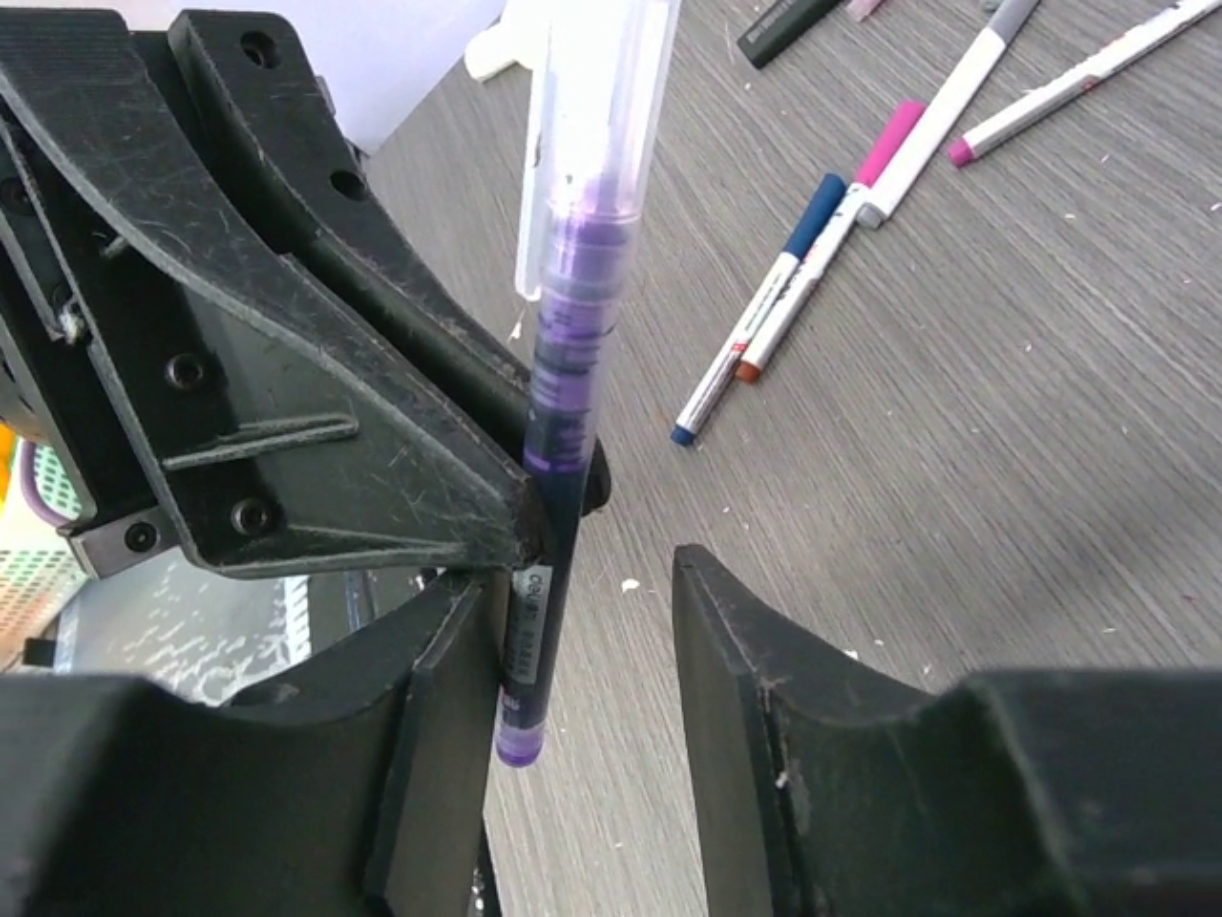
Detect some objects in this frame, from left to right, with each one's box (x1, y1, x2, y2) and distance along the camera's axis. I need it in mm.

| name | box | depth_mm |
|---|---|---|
| white marker | [857, 0, 1039, 229] | 314 |
| white marker | [947, 0, 1222, 168] | 273 |

